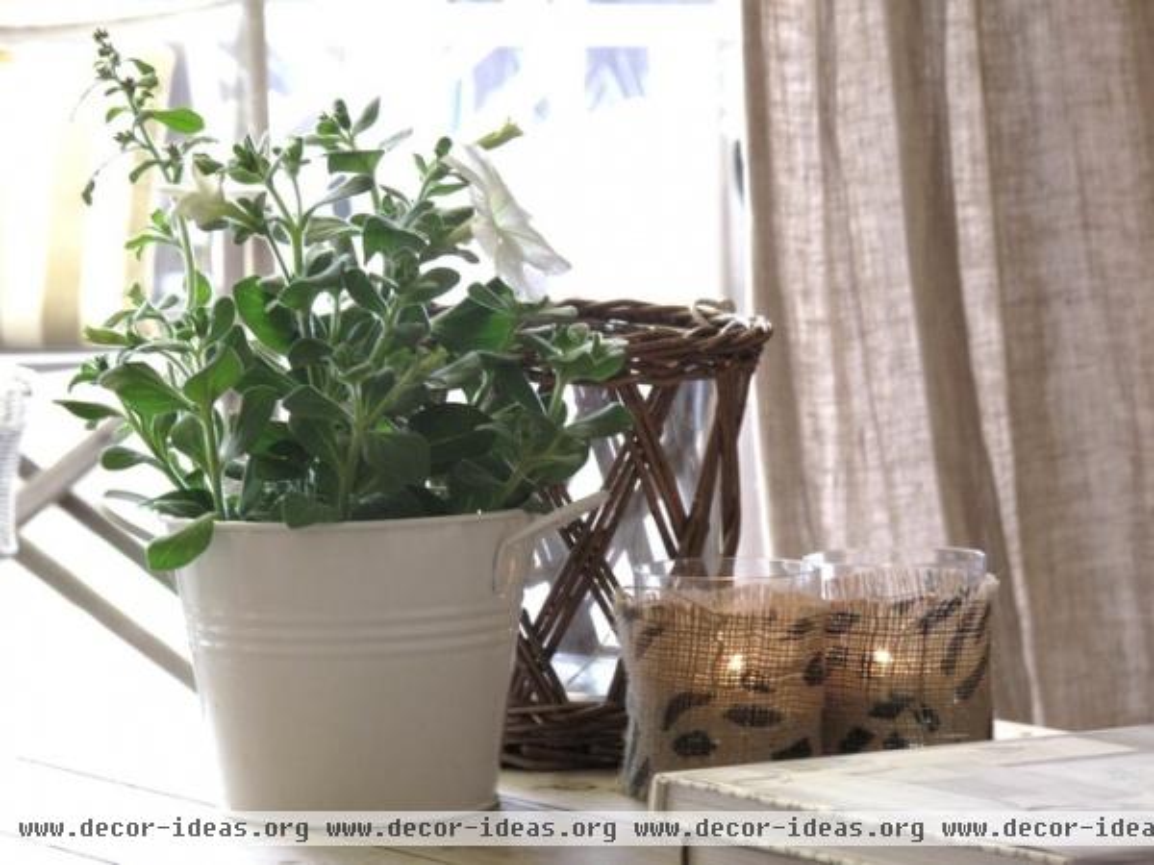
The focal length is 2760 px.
the green foliage width (real) (cm) = 27
the glass candle holder @ x=720, y=664 width (real) (cm) = 12
the potted plant width (real) (cm) = 25
the white metal bucket estimated length (cm) = 21
the wicker basket long side (cm) = 26
the potted plant distance from viewpoint (cm) = 130
distance between the glass candle holder @ x=720, y=664 and the wicker basket @ x=662, y=496 (cm) = 15
measured distance the green foliage @ x=331, y=341 to the bucket rim @ x=352, y=523 (cm) = 10
